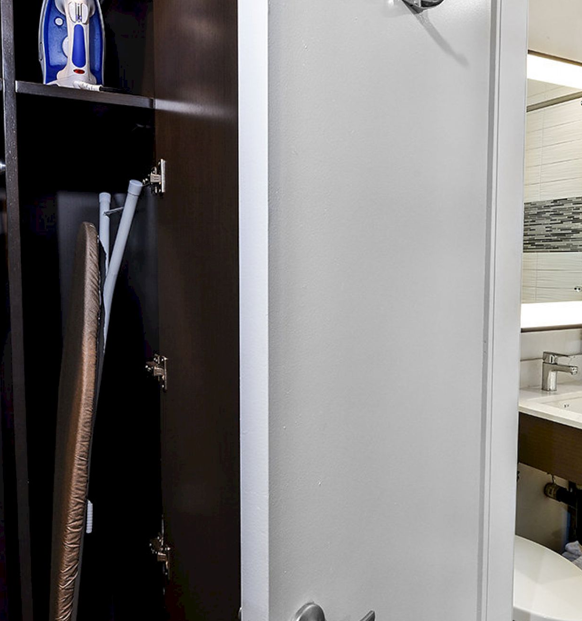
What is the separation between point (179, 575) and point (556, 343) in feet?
5.61

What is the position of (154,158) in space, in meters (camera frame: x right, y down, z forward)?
(-0.30, -0.34, 1.40)

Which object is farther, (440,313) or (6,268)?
(6,268)

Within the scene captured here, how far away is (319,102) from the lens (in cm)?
69

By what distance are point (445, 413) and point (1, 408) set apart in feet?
4.49

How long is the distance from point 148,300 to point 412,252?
858mm

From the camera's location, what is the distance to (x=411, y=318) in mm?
837

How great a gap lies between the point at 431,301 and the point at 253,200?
34cm

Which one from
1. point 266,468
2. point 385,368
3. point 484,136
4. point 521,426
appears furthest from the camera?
point 521,426

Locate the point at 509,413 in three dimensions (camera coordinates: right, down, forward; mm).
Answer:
(366, 174, 1035)

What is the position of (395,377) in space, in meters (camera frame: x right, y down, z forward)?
(0.14, 0.09, 0.82)

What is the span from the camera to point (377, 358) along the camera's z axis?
0.79m

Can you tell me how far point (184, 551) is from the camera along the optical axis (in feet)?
4.14

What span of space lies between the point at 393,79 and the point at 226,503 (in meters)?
0.68

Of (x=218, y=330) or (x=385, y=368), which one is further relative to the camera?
(x=218, y=330)

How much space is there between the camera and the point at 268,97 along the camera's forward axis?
64 cm

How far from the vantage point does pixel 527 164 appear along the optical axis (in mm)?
2320

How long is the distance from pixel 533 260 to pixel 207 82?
1697mm

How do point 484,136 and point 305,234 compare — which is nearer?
point 305,234

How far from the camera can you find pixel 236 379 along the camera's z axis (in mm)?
948

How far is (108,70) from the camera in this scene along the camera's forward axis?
1770 mm

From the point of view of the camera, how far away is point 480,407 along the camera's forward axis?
993mm

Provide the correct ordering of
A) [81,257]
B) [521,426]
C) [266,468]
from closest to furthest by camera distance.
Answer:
1. [266,468]
2. [81,257]
3. [521,426]
